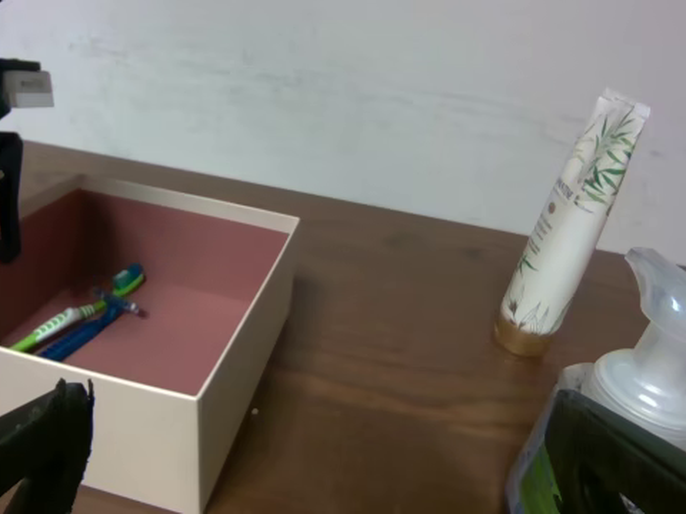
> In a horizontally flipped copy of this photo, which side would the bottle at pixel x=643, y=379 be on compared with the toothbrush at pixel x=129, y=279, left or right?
Left.
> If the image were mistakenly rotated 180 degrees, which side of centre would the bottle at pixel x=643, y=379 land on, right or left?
Left.
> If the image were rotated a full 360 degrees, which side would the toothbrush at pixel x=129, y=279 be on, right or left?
Left.
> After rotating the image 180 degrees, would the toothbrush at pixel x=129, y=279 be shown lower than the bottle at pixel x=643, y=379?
Yes.
